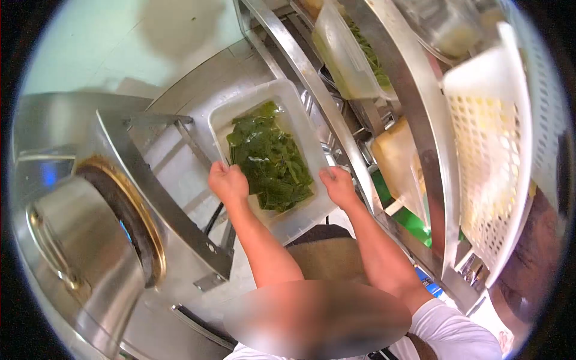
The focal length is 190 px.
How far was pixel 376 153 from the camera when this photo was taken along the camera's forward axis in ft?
1.47

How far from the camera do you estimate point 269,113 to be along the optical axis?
0.51 m

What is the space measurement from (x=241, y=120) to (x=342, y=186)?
329mm

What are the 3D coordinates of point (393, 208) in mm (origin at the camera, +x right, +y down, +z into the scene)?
(325, 103, 507)

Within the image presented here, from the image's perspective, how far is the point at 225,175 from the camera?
362mm

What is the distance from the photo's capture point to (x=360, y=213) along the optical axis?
37.3cm

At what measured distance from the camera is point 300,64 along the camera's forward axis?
0.39 metres

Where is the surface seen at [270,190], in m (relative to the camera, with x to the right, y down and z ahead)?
(-0.058, 0.046, 0.570)

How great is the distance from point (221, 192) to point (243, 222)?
73 mm

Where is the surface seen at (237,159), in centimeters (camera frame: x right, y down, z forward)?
(-15.2, -4.8, 53.3)

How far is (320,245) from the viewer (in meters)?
0.52

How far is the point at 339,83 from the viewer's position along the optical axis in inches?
15.12

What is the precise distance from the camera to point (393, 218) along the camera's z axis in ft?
1.67

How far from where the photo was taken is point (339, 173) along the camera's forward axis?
42.4 cm
